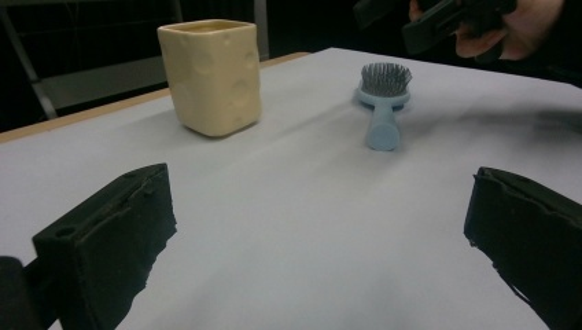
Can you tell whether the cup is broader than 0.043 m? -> yes
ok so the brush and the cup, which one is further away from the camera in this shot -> the brush
